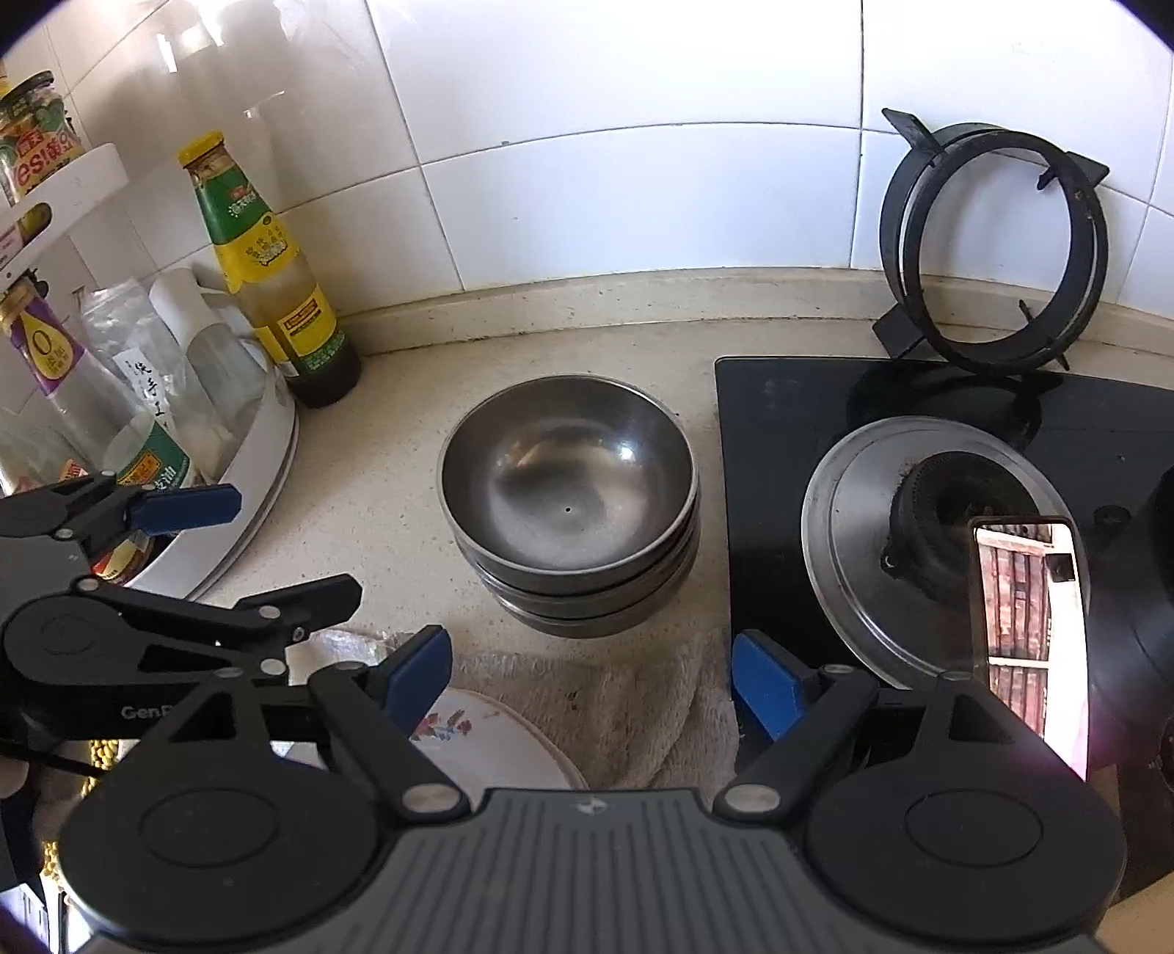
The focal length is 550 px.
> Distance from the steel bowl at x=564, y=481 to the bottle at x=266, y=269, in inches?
11.7in
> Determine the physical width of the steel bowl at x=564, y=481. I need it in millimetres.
112mm
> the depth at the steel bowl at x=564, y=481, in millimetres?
265mm
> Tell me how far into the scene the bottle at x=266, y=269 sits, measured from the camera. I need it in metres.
0.334m
